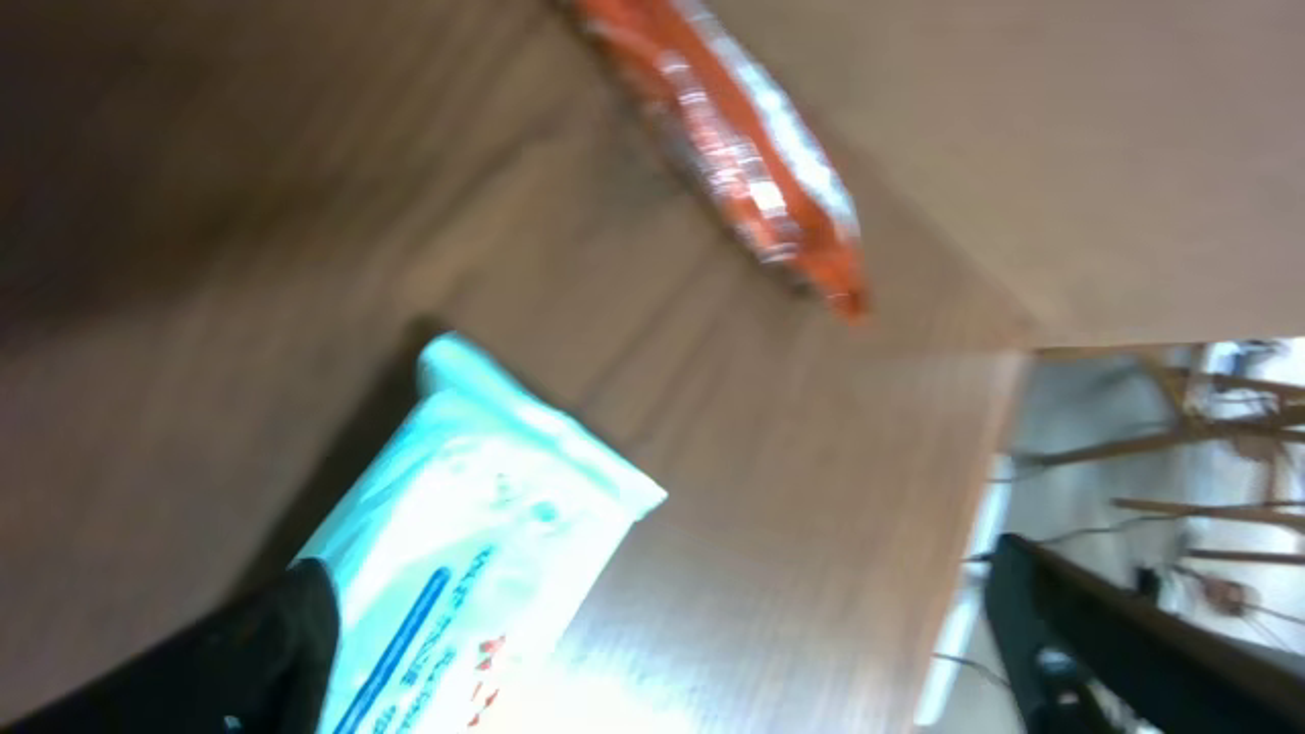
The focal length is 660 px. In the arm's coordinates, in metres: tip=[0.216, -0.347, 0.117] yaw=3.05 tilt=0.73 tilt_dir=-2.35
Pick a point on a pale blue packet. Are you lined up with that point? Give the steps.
Pale blue packet: at (474, 549)
Spot straight below the gripper: (459, 522)
Error right in the image ≈ 0.005 m
Error up in the image ≈ -0.008 m
Image right, in the arm's axes = (cos(yaw), sin(yaw)) = (cos(3.05), sin(3.05)) = (-0.996, 0.091)
Image up, in the arm's axes = (-sin(yaw), cos(yaw)) = (-0.091, -0.996)
Move = error right × image right + error up × image up = 0.005 × (-0.996, 0.091) + (-0.008) × (-0.091, -0.996) = (-0.004, 0.008) m
New position = tip + move = (0.216, -0.347) + (-0.004, 0.008) = (0.212, -0.339) m
Distance to move = √((-0.004)² + 0.008²) = 0.009 m
Lined up (within 0.02 m)? 0.009 < 0.02, so yes
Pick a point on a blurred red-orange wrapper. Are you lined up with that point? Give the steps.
Blurred red-orange wrapper: at (718, 125)
Spot straight below the gripper: (459, 522)
Error right in the image ≈ 0.091 m
Error up in the image ≈ 0.143 m
Image right, in the arm's axes = (cos(yaw), sin(yaw)) = (cos(3.05), sin(3.05)) = (-0.996, 0.091)
Image up, in the arm's axes = (-sin(yaw), cos(yaw)) = (-0.091, -0.996)
Move = error right × image right + error up × image up = 0.091 × (-0.996, 0.091) + 0.143 × (-0.091, -0.996) = (-0.104, -0.134) m
New position = tip + move = (0.216, -0.347) + (-0.104, -0.134) = (0.112, -0.481) m
Distance to move = √((-0.104)² + (-0.134)²) = 0.170 m
Lined up (within 0.02 m)? 0.170 ≥ 0.02, so no
